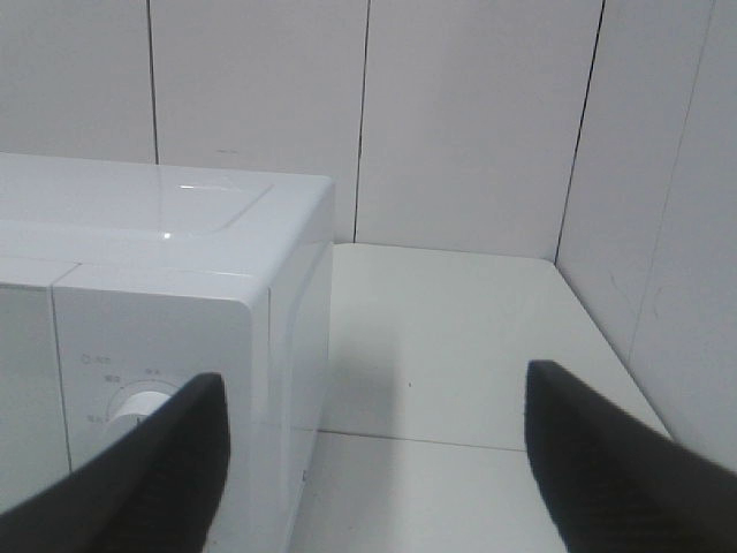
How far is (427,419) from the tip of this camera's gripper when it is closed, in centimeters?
51.0

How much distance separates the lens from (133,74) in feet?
2.941

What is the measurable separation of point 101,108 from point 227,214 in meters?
0.657

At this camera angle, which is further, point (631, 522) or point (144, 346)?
point (144, 346)

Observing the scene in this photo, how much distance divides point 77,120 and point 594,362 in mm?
857

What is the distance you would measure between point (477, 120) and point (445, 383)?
461 millimetres

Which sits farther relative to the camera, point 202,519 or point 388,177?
point 388,177

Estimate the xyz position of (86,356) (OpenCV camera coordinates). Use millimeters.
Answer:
(-134, 48, 275)

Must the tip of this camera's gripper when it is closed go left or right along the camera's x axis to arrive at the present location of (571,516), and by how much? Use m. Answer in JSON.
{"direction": "right", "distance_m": 0.030}

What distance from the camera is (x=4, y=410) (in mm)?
287

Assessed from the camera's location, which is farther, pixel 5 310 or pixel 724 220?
pixel 724 220

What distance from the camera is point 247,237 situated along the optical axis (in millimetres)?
348

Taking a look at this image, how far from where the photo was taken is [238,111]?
0.926 meters

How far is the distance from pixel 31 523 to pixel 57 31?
980 millimetres

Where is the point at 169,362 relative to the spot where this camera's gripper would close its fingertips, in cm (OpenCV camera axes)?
(-9.9, 1.1, 15.8)

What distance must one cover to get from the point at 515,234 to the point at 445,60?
1.044 feet

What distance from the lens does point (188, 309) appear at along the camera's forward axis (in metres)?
0.266

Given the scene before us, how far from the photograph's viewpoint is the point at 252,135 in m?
0.940

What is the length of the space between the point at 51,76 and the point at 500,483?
86.4cm

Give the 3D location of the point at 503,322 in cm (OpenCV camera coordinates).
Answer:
(19.8, 9.7, 84.8)

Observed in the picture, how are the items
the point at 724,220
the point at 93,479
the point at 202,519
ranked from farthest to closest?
the point at 724,220 > the point at 202,519 > the point at 93,479

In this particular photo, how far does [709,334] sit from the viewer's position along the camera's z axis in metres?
0.545

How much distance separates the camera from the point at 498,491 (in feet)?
1.686

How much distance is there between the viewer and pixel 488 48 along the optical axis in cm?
89.1

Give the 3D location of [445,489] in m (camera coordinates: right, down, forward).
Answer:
(0.067, 0.206, 0.511)

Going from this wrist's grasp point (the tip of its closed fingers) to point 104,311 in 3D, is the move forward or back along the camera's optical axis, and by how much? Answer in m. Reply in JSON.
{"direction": "forward", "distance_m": 0.152}

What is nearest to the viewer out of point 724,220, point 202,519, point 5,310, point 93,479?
point 93,479
